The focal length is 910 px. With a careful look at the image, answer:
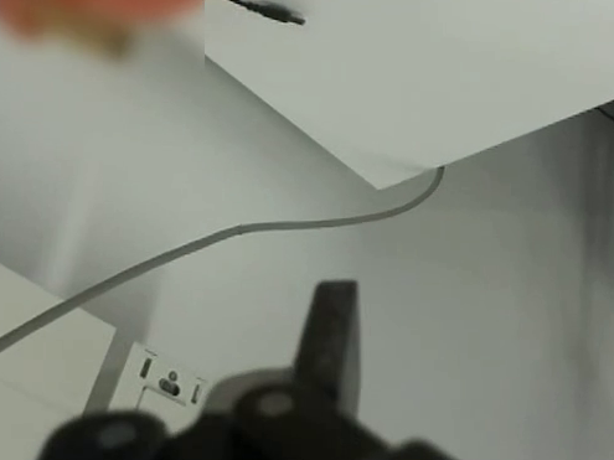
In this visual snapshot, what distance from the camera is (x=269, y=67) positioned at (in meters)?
0.730

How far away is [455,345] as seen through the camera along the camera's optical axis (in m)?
0.969

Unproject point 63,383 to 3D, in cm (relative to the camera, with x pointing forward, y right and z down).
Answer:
(54.0, -13.5, 8.6)

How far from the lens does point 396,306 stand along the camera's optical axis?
2.999 feet

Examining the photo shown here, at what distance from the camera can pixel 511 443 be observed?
99.1 cm

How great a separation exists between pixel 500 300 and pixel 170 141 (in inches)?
18.37

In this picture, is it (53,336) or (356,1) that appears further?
(356,1)

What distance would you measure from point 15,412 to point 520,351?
2.200 feet

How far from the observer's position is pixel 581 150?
4.201 feet

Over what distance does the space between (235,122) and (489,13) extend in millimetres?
279

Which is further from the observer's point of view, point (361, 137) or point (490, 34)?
point (361, 137)

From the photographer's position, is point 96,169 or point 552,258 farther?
point 552,258

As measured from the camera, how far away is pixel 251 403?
0.386 ft

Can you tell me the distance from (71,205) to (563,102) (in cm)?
37.3

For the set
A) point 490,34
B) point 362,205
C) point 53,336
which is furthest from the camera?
point 362,205

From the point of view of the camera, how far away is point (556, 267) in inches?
45.52

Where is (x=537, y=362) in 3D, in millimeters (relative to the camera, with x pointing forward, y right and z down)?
(1069, 276, 159)

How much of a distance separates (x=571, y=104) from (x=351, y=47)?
0.174 metres

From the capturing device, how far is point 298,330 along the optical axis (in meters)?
0.816

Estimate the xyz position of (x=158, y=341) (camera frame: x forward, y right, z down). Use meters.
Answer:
(0.714, -0.111, 0.084)

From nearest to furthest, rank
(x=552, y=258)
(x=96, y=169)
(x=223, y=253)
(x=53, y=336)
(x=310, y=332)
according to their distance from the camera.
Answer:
(x=310, y=332)
(x=53, y=336)
(x=96, y=169)
(x=223, y=253)
(x=552, y=258)

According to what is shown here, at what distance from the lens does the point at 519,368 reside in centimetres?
104.1
